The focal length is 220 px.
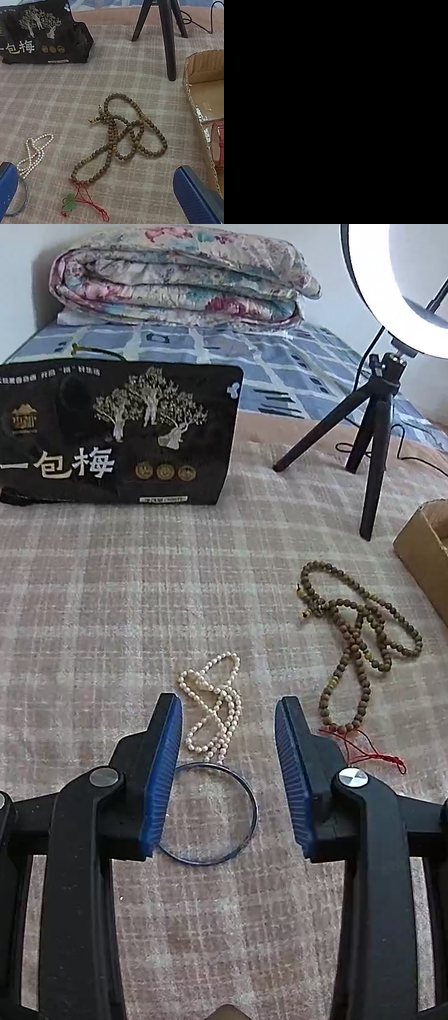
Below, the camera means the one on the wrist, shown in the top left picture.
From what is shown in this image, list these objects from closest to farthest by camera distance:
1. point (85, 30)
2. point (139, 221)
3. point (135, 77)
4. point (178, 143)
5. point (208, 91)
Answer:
1. point (139, 221)
2. point (178, 143)
3. point (208, 91)
4. point (135, 77)
5. point (85, 30)

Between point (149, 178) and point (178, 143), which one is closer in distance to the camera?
point (149, 178)

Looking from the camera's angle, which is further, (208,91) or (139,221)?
(208,91)

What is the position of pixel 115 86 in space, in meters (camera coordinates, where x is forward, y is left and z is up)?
(0.384, -0.007, 0.044)

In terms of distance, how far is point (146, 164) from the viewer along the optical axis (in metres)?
0.29

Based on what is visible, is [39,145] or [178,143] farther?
[39,145]

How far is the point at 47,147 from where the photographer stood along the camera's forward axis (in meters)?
0.33

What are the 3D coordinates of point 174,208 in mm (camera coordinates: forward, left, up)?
(253, -80, -121)

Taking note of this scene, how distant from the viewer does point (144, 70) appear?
1.310 ft

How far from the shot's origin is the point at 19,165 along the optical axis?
0.32 m

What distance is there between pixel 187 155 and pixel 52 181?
194 mm

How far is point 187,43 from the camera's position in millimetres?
427

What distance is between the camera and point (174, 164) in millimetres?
287

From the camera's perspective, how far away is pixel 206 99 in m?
0.33

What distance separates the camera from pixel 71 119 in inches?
14.10

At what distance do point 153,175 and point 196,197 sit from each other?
0.20m

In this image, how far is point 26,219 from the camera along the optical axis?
27.0cm

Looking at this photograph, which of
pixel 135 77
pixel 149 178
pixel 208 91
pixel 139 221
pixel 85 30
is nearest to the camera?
pixel 139 221

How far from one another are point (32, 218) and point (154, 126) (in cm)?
22.0

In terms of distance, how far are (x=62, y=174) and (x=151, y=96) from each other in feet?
0.61

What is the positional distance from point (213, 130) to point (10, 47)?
0.43m

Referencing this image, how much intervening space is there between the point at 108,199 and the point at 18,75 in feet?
1.08

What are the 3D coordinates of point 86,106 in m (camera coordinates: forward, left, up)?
(0.369, 0.043, 0.009)
